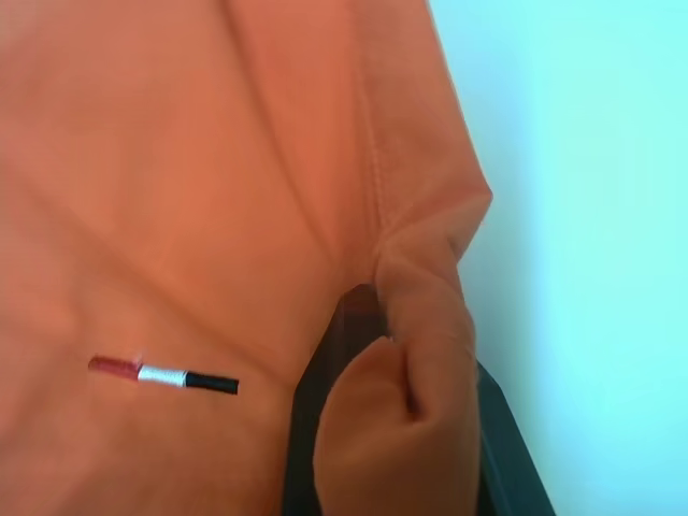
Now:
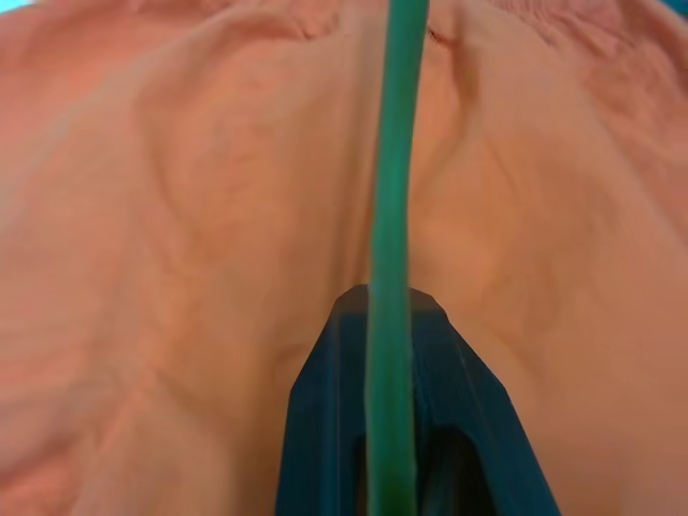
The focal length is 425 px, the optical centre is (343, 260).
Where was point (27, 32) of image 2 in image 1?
out of view
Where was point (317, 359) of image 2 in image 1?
on the gripper
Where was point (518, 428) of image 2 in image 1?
on the gripper
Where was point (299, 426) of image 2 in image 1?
on the gripper
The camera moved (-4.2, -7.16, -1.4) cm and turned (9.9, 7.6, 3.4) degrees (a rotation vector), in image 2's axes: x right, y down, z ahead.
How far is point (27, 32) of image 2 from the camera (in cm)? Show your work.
In image 1: out of view, so can't triangulate
Depth ~ 19.1 cm
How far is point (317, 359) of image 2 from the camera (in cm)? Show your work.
In image 1: it moves with the camera, so can't triangulate
Depth ~ 6.9 cm
